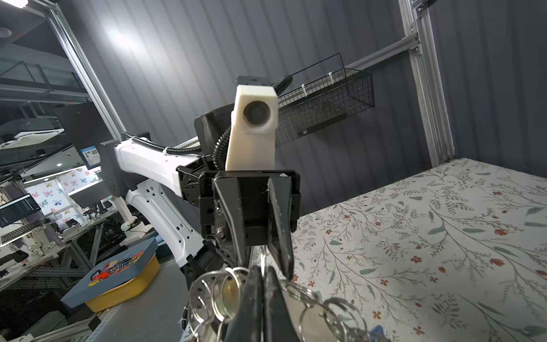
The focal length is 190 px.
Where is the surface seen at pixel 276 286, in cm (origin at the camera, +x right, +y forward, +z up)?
(0.5, 7.7, -4.5)

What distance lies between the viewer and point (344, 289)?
0.381m

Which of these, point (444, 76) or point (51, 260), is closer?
point (444, 76)

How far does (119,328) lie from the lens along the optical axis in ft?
1.795

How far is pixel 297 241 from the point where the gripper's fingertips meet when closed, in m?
0.512

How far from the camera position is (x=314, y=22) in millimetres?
606

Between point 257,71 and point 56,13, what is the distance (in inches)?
27.06

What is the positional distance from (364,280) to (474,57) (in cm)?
58.2

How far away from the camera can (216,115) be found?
0.240m

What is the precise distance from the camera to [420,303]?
30.6 cm

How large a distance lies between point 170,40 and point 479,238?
0.919m

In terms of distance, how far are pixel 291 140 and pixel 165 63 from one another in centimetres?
49.6

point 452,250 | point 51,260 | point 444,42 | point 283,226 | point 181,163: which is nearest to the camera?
point 283,226

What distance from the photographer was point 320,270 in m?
0.443

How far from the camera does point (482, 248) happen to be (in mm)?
340

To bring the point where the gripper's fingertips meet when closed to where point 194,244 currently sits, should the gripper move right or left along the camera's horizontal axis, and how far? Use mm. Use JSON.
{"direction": "left", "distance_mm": 157}

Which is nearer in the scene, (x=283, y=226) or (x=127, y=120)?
(x=283, y=226)

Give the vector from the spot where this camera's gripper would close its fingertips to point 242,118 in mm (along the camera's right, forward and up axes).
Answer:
(-17, 67, 88)

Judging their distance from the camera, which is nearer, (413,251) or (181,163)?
(181,163)

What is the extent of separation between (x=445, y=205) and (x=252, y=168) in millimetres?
526

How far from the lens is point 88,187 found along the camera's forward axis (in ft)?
2.658

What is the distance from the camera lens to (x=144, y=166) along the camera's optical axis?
37.0 centimetres

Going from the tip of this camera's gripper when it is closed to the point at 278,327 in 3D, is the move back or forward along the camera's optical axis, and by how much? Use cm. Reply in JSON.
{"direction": "back", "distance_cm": 3.3}

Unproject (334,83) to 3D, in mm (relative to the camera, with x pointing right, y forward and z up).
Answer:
(227, 616, 251)

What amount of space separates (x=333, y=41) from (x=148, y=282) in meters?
0.993

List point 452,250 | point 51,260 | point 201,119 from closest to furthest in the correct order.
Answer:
point 201,119 → point 452,250 → point 51,260

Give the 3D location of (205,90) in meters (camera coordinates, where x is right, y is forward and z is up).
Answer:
(-0.201, 0.663, 0.245)
